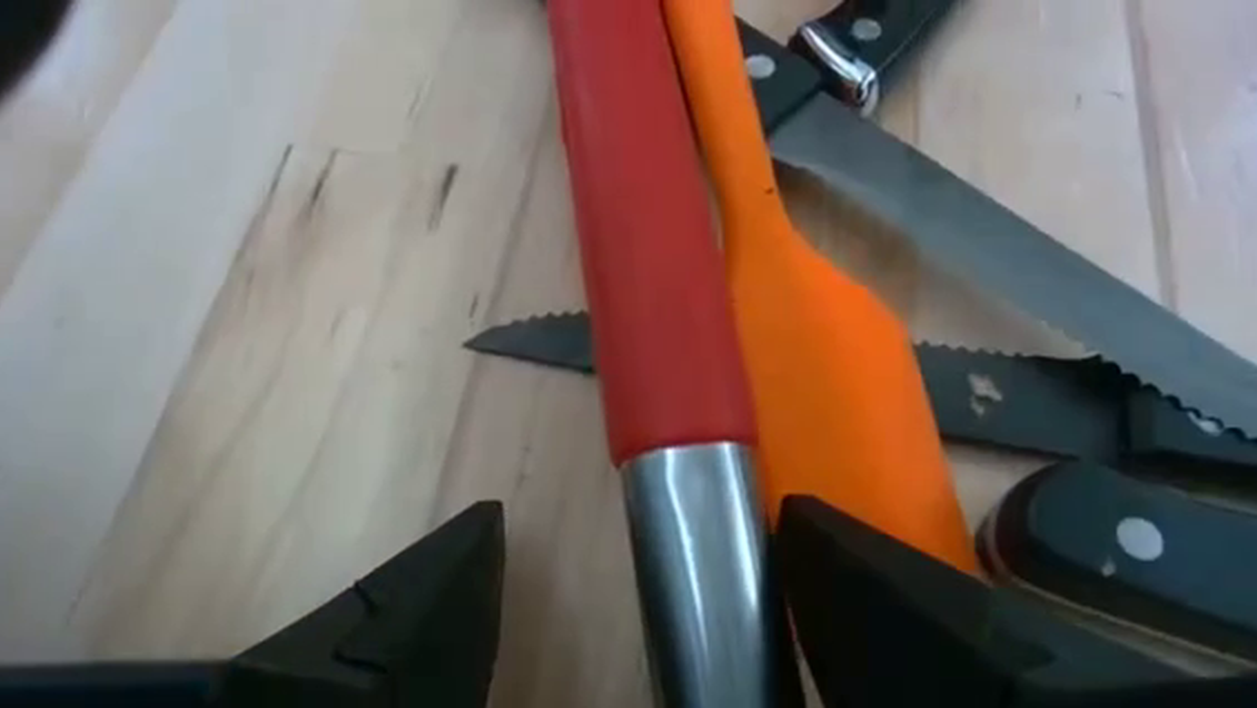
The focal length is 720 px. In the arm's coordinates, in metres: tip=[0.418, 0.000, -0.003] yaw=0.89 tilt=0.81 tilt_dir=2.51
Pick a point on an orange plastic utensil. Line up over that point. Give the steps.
Orange plastic utensil: pixel (806, 335)
Going straight down, the gripper lands at: (654, 533)
Gap right in the picture ≈ 0.025 m
Gap up in the picture ≈ 0.029 m
Picture right, in the arm's axes = (cos(yaw), sin(yaw)) = (cos(0.89), sin(0.89)) = (0.629, 0.777)
Picture up, in the arm's axes = (-sin(yaw), cos(yaw)) = (-0.777, 0.629)
Move = gap right * picture right + gap up * picture up = 0.025 * (0.629, 0.777) + 0.029 * (-0.777, 0.629) = (-0.007, 0.038) m
New position = tip + move = (0.418, 0.000) + (-0.007, 0.038) = (0.411, 0.038) m
Distance to move = sqrt((-0.007)^2 + 0.038^2) = 0.039 m
Lined up already (within 0.02 m)? 0.039 >= 0.02, so no
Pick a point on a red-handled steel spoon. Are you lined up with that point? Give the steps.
Red-handled steel spoon: pixel (648, 290)
Going straight down, the gripper lands at: (654, 533)
Gap right in the picture ≈ 0.000 m
Gap up in the picture ≈ 0.028 m
Picture right, in the arm's axes = (cos(yaw), sin(yaw)) = (cos(0.89), sin(0.89)) = (0.629, 0.777)
Picture up, in the arm's axes = (-sin(yaw), cos(yaw)) = (-0.777, 0.629)
Move = gap right * picture right + gap up * picture up = 0.000 * (0.629, 0.777) + 0.028 * (-0.777, 0.629) = (-0.022, 0.018) m
New position = tip + move = (0.418, 0.000) + (-0.022, 0.018) = (0.396, 0.018) m
Distance to move = sqrt((-0.022)^2 + 0.018^2) = 0.028 m
Lined up (within 0.02 m)? 0.028 >= 0.02, so no
